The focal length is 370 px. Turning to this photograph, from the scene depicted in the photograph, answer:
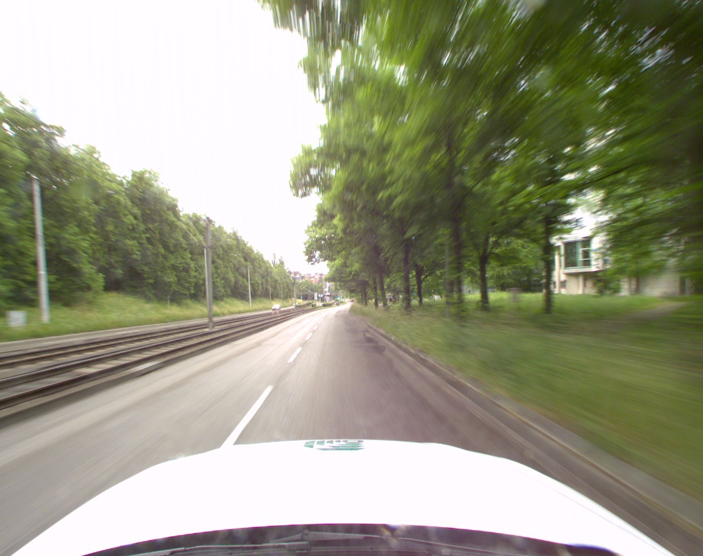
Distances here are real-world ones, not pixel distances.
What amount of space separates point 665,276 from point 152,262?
48168 millimetres

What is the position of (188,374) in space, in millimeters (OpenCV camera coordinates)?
(-3717, 2154, 7945)

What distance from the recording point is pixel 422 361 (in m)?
8.82

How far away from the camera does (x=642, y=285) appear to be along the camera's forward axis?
108 ft

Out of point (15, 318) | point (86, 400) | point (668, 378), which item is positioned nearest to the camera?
point (668, 378)

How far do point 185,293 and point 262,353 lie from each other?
1669 inches

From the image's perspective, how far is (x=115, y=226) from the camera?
40.0 meters

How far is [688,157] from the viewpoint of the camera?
12.1ft

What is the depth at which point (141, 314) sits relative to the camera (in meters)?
35.1

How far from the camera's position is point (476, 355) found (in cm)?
570

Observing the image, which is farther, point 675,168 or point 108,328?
point 108,328

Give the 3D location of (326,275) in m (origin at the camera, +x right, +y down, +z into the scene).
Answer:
(-3.47, -0.21, 47.73)

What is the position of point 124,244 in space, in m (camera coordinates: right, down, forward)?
(-24.79, -3.64, 38.56)

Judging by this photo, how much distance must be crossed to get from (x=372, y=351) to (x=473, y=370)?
542 cm

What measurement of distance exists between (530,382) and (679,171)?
2.74 m

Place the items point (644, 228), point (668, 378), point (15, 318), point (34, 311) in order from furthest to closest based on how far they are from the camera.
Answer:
point (34, 311), point (15, 318), point (644, 228), point (668, 378)

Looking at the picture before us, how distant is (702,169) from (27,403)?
9284 mm

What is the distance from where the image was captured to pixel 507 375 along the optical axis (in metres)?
5.16

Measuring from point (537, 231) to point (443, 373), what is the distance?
19.9 metres

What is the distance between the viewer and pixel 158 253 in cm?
4338

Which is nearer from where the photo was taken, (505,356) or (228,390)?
(505,356)

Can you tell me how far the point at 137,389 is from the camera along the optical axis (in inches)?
256

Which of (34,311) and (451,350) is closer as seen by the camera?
(451,350)
